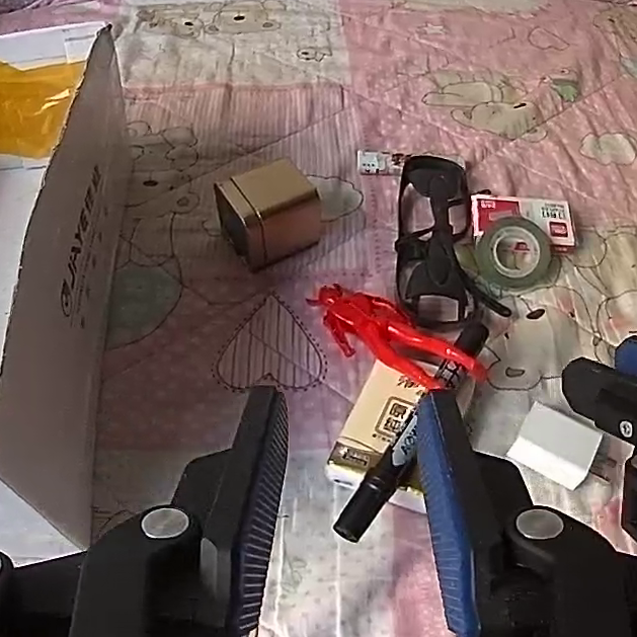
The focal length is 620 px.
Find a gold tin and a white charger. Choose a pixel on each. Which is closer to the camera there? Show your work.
Gold tin: at (267, 216), depth ≈ 36.9 cm
White charger: at (554, 444), depth ≈ 29.7 cm
Compare the depths: 29.7 < 36.9
Closer: white charger
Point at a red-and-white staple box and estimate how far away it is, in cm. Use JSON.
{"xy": [539, 216], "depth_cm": 41.6}
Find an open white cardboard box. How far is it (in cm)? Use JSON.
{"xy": [48, 266], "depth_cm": 25.5}
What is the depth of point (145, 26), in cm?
61.5
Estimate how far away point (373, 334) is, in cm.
32.9
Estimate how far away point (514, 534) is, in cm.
7.8
